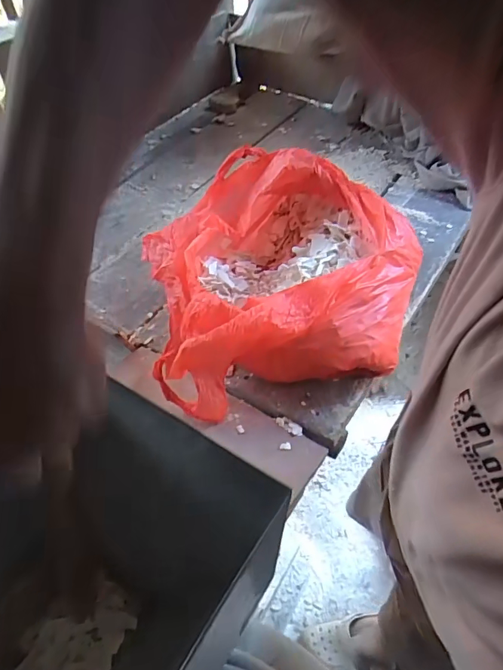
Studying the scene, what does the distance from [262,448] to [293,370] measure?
10.2cm

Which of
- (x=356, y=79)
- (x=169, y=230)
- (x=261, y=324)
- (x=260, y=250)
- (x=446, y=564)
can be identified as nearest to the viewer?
(x=446, y=564)

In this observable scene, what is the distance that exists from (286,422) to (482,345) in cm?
34.4

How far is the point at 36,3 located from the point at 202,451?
0.797 feet

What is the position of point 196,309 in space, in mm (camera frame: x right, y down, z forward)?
(-64, -30, 534)

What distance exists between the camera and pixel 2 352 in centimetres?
18.4

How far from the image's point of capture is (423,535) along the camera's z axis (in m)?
0.356

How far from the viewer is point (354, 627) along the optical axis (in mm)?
1084

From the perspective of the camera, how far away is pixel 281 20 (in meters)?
0.847

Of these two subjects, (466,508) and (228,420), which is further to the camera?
(228,420)

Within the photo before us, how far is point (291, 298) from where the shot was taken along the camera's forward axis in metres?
0.558

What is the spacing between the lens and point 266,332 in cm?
52.7

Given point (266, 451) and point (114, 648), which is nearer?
point (114, 648)

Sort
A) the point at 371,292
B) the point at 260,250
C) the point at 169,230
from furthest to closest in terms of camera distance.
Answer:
the point at 260,250 > the point at 169,230 > the point at 371,292

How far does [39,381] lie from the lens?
0.193 m

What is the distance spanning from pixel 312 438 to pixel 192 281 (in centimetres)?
24.3

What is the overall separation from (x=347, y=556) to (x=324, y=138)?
3.491 ft

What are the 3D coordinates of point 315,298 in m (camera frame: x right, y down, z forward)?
(0.078, -0.045, 0.553)

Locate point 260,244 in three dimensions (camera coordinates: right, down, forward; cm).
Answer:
(1.5, -15.3, 76.8)

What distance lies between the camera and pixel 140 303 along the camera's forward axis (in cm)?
73.3

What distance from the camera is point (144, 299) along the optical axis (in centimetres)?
73.6

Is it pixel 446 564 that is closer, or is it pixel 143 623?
pixel 446 564

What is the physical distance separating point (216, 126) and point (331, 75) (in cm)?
28.0
